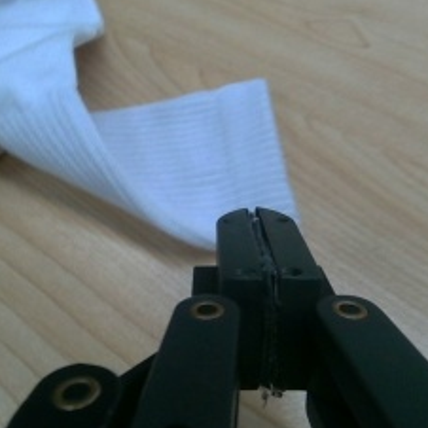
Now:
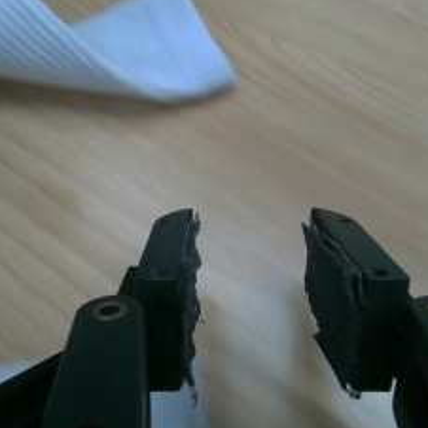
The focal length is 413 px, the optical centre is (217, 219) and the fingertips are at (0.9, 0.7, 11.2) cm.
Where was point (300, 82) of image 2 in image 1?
[340, 174]
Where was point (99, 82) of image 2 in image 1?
[120, 201]
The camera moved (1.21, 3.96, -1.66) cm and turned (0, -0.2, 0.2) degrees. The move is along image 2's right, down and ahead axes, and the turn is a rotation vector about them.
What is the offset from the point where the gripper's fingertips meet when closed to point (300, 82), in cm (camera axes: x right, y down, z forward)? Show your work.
Same point in image 1: (340, 174)
Lens distortion: small
Corrected for the turn = (340, 174) rotated by (0, 0.2, -0.2) degrees = (341, 174)
Disparity in y = 174 - 82 = 92 px
Pixels from centre = 174 - 219 = -45 px
Depth = (focal length * move down - pixels from centre * move ahead) / disparity = (413 * 3.96 - (-45) * (-1.66)) / 92 = (1635.48 - 74.7) / 92 = 1560.78 / 92 = 17.0 cm
Right of the camera = (x - centre x) * depth / focal length = (300 - 217) * 17.0 / 413 = 3.4 cm
Down from the camera = (y - centre y) * depth / focal length = (82 - 219) * 17.0 / 413 = -5.6 cm
Offset = (right, down, depth) - fingertips = (3.4, -5.6, 17.0) - (0.9, 0.7, 11.2) = (2.5, -6.3, 5.8) cm
Would closing now pinch that exact spot? no
